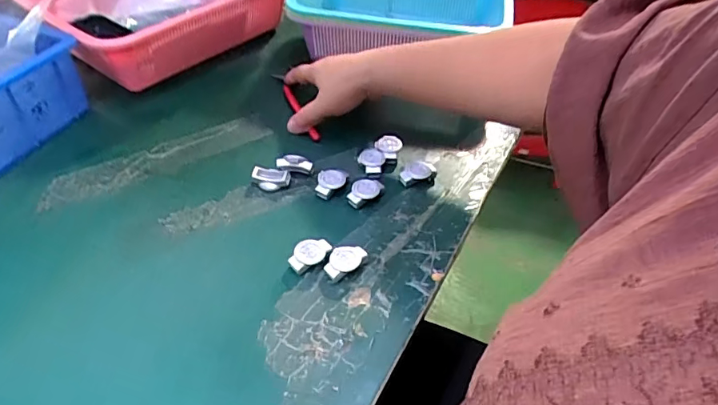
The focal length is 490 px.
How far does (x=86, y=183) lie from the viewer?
470 mm

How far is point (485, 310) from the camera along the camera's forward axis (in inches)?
48.96

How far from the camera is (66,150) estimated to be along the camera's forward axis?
502 mm

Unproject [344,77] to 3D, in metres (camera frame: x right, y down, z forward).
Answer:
(-0.015, -0.123, 0.488)

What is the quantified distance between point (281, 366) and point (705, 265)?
26.4cm

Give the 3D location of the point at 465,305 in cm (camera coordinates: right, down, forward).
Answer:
(27.0, 26.1, 125.1)

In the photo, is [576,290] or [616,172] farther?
[616,172]

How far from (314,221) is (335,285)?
0.069 metres

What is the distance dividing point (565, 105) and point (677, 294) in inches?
7.73

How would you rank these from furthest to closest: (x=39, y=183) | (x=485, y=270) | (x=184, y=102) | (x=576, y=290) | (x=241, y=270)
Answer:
(x=485, y=270) → (x=184, y=102) → (x=39, y=183) → (x=241, y=270) → (x=576, y=290)

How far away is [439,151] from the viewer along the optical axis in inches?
20.72

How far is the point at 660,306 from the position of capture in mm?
175

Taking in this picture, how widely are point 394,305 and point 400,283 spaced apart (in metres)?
0.024

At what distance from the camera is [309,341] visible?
0.362 meters

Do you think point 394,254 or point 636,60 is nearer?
point 636,60

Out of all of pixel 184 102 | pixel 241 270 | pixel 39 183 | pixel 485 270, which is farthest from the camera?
pixel 485 270

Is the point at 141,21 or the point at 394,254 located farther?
the point at 141,21

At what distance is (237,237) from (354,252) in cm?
10.6

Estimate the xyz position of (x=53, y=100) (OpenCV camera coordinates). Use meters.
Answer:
(-0.311, -0.104, 0.504)

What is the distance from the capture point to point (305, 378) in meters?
0.340

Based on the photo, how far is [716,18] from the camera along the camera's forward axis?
254 millimetres

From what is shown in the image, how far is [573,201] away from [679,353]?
0.208m

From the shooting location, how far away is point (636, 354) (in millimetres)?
170
